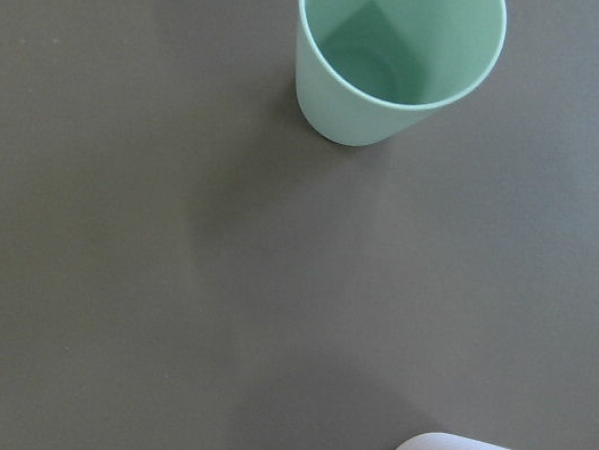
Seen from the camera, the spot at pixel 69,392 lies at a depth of 23cm.
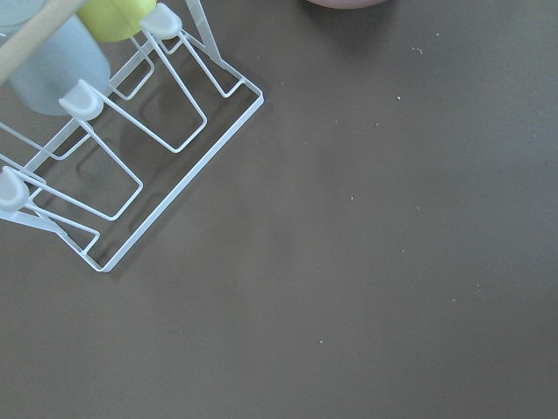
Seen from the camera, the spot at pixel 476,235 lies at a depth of 37cm.
